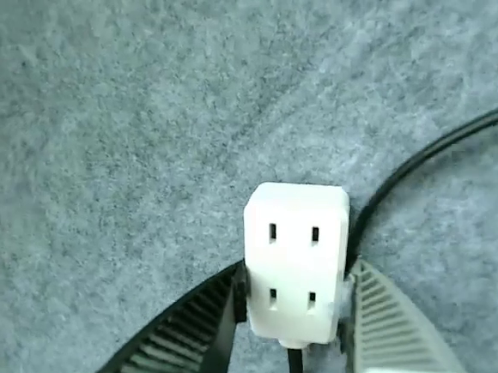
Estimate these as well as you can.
How much jaw opening does the white socket block seen at (296, 223) require, in meters?
=> 0.030 metres.
Determine the length of the white socket block seen at (296, 223). Answer in meters.
=> 0.054 metres.
How far into the scene is the white socket block seen at (296, 223), counting from the camera, in meters?
=> 0.108 metres.
